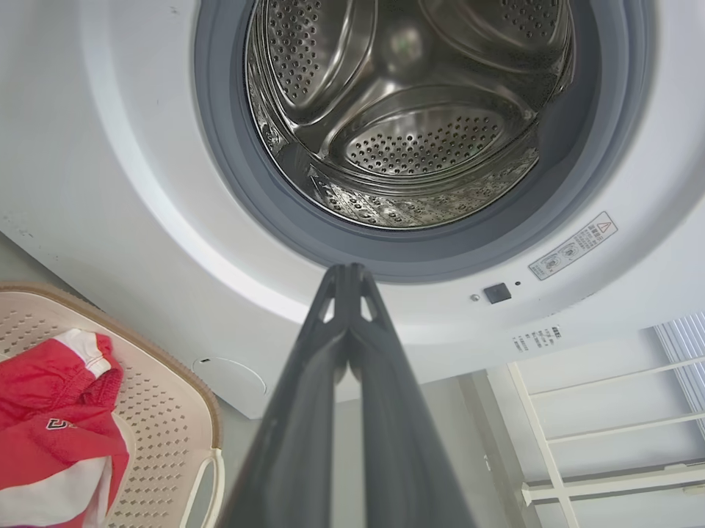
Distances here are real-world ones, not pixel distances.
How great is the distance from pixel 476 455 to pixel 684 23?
162.4 centimetres

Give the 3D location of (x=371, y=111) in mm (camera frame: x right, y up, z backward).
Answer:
(35, 285, -662)

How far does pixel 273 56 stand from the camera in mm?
629

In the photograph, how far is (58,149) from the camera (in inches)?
12.68

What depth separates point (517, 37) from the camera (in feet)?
1.748

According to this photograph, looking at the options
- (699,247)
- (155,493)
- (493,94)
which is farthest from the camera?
(493,94)

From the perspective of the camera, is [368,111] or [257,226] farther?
[368,111]

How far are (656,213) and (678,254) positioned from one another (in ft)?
0.149

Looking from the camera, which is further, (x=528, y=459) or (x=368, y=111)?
(x=528, y=459)

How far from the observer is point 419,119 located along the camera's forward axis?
2.167ft

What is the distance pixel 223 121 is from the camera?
1.012 feet

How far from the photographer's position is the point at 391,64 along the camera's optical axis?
1.990 feet

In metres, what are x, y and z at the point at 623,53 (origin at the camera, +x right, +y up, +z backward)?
(0.186, 0.145, -0.234)

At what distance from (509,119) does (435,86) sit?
14.6cm

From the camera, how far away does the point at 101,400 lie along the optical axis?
1.199 ft

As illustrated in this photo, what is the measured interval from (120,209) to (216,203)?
9.5cm

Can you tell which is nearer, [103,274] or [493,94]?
[103,274]

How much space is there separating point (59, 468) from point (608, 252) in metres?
0.511

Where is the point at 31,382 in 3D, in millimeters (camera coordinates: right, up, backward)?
(-292, -108, -319)

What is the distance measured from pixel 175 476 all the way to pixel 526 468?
1.866 m

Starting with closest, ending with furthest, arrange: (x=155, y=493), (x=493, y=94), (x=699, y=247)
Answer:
(x=699, y=247) → (x=155, y=493) → (x=493, y=94)

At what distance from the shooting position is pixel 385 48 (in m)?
0.591

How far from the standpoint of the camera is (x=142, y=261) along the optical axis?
39.8 cm
